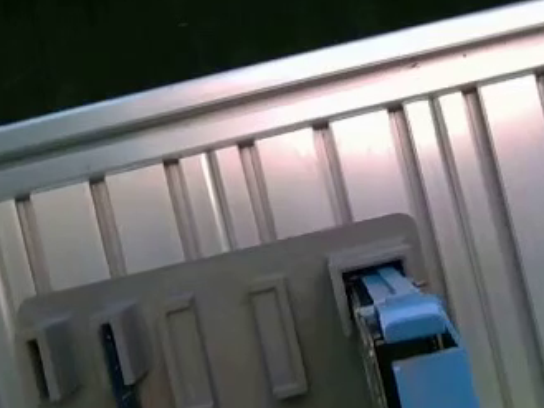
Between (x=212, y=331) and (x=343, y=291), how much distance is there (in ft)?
0.253

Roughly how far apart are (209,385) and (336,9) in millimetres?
916

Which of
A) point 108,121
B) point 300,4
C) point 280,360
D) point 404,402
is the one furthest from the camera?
point 300,4

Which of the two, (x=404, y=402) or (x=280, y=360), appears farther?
(x=280, y=360)

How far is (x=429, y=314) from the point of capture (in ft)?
0.594

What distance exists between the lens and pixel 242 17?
1.138m

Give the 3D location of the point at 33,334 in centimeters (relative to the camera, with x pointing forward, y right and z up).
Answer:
(32.0, -11.0, -6.1)

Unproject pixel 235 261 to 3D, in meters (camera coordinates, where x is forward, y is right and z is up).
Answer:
(0.333, -0.018, -0.029)

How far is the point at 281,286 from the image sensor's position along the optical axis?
322 millimetres

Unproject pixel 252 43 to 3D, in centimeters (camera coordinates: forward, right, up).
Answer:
(113.9, -3.3, 27.7)

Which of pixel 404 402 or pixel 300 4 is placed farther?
pixel 300 4

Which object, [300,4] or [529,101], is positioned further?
[300,4]

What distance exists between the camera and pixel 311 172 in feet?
1.107

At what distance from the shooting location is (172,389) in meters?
0.326

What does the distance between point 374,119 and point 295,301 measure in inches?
3.97

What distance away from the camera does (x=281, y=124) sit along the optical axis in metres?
0.339

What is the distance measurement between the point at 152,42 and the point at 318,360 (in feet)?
3.046

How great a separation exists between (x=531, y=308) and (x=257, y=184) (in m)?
0.156

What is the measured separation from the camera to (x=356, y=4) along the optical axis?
112.2 cm

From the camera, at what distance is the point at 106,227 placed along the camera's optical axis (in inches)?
13.72

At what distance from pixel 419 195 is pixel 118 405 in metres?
0.177

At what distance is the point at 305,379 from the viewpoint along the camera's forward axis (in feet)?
1.052

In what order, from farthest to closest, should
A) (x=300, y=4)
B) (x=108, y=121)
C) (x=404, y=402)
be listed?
(x=300, y=4) → (x=108, y=121) → (x=404, y=402)
